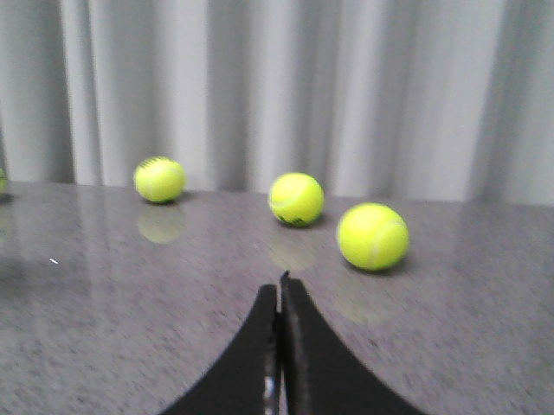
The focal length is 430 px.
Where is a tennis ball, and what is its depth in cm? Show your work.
Position in the image: (372, 233)
Endpoints: (337, 236), (409, 236)
Apparent span = 409 - 337 = 72 px
Real span ≈ 7.0 cm
Distance from the camera = focal length · real span / apparent span = 430 · 7.0 / 72 = 41.8 cm
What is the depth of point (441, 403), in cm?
26.9
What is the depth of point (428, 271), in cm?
43.5
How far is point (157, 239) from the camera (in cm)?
49.5
